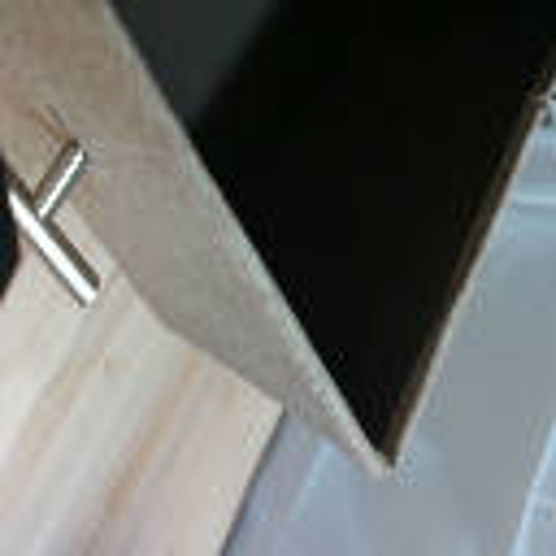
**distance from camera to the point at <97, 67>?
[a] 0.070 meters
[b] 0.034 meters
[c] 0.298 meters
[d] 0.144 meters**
d

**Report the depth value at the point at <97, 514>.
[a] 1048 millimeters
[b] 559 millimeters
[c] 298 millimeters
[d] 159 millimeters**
b

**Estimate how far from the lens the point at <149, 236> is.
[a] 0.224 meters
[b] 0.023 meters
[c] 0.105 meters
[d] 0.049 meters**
a

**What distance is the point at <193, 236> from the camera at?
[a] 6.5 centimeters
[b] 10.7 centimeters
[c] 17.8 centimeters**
c

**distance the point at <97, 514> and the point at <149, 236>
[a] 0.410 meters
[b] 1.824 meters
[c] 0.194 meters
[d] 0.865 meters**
a

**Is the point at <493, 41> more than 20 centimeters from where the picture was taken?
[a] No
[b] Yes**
b

